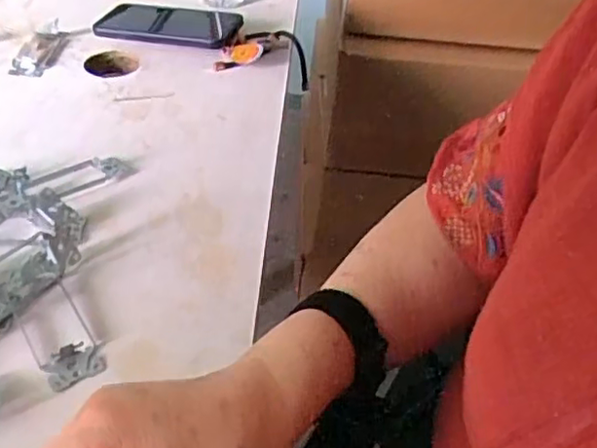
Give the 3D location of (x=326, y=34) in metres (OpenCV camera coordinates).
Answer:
(0.053, -0.358, 1.178)

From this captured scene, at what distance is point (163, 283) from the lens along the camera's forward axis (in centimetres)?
44.3

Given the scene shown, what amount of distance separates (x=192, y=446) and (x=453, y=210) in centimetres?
20.7

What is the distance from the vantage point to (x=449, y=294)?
0.366 meters

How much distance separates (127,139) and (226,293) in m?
0.218

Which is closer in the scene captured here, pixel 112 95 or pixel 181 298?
pixel 181 298

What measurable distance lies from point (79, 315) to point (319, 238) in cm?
80.0

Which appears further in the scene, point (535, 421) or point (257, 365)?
point (257, 365)

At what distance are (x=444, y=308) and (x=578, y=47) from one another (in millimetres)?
156

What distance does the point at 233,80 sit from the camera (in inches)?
25.45

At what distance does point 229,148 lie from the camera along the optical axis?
573mm

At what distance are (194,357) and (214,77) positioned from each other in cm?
35.0

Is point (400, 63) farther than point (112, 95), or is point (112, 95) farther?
point (400, 63)

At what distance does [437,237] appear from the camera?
37.5cm

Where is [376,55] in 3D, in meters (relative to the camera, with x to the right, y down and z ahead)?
(0.112, -0.243, 0.901)

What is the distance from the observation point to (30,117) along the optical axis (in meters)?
0.578

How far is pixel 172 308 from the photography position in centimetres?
42.5

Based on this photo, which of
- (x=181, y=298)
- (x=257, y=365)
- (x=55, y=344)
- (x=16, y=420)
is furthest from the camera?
(x=181, y=298)

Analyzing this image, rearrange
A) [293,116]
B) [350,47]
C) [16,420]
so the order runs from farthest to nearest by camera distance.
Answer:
[293,116], [350,47], [16,420]

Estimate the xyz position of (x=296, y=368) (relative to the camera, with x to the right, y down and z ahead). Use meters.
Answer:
(-0.001, 0.069, 0.297)

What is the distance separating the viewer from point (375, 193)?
1.119 m

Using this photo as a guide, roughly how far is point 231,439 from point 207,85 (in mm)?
447

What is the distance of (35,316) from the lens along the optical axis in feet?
1.324
